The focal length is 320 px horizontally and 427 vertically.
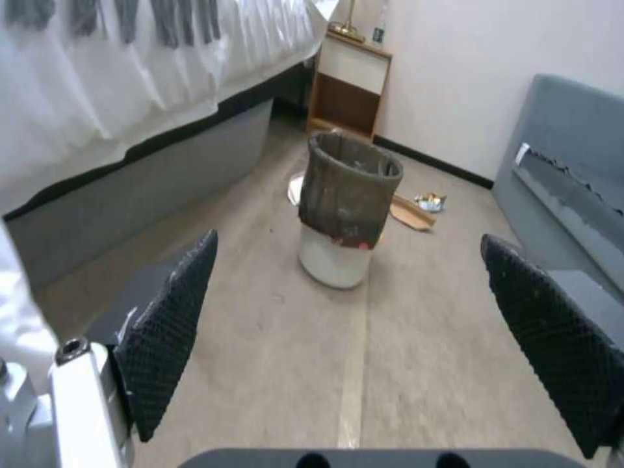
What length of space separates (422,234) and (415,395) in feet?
2.243

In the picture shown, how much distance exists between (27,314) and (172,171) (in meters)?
0.574

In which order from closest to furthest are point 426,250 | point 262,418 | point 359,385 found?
1. point 262,418
2. point 359,385
3. point 426,250

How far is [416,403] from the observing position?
635 mm

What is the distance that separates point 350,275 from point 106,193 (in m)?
0.573

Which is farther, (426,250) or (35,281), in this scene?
(426,250)

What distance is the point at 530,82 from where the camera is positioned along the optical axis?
1764 mm

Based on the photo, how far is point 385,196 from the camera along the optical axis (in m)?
0.751

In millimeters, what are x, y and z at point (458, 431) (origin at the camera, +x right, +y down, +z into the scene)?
(286, 285, 609)

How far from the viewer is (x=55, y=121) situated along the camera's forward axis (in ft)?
1.313

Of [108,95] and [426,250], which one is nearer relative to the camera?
[108,95]

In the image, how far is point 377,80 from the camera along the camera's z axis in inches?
64.49

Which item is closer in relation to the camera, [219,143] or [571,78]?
[219,143]

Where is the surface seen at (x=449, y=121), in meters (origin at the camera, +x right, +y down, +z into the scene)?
(0.842, -0.525, 1.920)

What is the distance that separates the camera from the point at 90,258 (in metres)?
0.679

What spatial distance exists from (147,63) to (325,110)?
1.527m

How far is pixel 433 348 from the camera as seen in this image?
771 millimetres

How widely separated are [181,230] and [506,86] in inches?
73.01

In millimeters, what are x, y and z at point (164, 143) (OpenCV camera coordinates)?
(-342, -161, 734)

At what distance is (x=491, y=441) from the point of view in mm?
618

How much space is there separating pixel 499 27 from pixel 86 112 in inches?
78.15

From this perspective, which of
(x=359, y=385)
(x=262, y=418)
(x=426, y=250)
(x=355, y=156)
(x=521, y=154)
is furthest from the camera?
(x=521, y=154)

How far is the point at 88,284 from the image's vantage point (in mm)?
627
